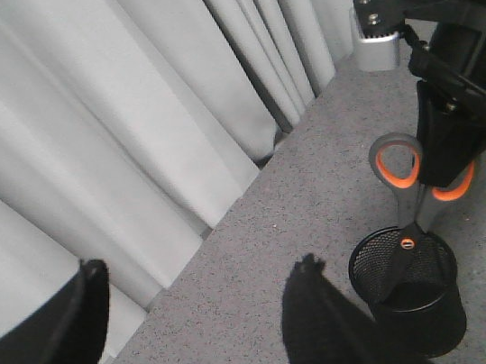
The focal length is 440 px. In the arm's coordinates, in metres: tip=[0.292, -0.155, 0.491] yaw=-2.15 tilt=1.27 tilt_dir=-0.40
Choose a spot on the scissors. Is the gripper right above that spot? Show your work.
Scissors: at (420, 202)
Going straight down, the gripper lands: below the picture
Offset right in the picture ≈ 0.085 m
Offset up in the picture ≈ 0.187 m
Picture right, in the arm's axes = (cos(yaw), sin(yaw)) = (cos(-2.15), sin(-2.15)) = (-0.547, -0.837)
Picture up, in the arm's axes = (-sin(yaw), cos(yaw)) = (0.837, -0.547)
Move = offset right × picture right + offset up × picture up = 0.085 × (-0.547, -0.837) + 0.187 × (0.837, -0.547) = (0.110, -0.173) m
New position = tip + move = (0.292, -0.155) + (0.110, -0.173) = (0.402, -0.328) m
Distance to move = √(0.110² + (-0.173)²) = 0.205 m
Lined up (within 0.02 m)? 0.205 ≥ 0.02, so no
